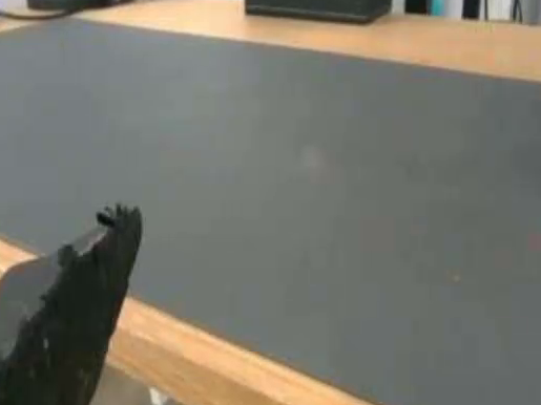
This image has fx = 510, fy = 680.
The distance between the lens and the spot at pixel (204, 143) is 42.7 centimeters.
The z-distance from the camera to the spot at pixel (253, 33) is 72.2 centimeters.
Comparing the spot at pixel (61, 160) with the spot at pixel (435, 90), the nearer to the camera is the spot at pixel (61, 160).
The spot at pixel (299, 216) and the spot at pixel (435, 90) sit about 24.4 centimeters from each other.
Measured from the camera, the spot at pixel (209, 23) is 78.0 centimeters away.
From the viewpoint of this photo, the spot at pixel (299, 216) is 33.1 centimeters away.
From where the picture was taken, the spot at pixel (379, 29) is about 71.2 centimeters away.
